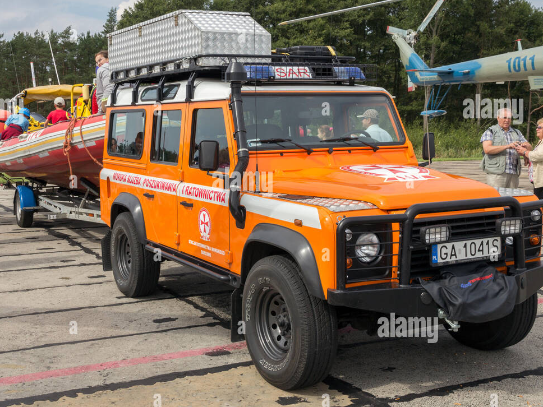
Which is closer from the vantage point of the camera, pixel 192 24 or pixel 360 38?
pixel 192 24

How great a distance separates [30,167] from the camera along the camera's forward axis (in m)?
11.6

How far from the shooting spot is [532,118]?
6682 cm

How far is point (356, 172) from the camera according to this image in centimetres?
503

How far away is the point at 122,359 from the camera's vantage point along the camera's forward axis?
5.15 m

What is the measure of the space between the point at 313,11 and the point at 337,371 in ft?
196

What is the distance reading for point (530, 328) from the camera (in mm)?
4992

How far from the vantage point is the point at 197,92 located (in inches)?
229

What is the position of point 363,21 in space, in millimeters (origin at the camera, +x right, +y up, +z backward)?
(8285, 16392, -57764)

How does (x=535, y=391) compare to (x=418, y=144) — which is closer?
(x=535, y=391)

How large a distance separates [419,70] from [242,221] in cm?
2325

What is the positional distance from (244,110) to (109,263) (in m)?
3.11

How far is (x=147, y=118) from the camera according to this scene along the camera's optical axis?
663cm

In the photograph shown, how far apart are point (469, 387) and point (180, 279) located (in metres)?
4.27

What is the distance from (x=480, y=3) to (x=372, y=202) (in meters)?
63.6

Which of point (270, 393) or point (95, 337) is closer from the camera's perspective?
point (270, 393)

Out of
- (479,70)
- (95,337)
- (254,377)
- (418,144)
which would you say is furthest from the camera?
(418,144)

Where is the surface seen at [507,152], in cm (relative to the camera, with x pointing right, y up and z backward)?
(344, 75, -946)

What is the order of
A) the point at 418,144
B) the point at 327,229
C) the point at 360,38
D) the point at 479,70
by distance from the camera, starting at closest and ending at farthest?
the point at 327,229
the point at 479,70
the point at 418,144
the point at 360,38

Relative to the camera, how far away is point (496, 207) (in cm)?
442

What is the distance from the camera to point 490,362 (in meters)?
5.04

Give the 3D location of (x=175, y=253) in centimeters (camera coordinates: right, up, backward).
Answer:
(-93, -48, -608)

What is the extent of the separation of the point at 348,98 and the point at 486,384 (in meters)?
2.67
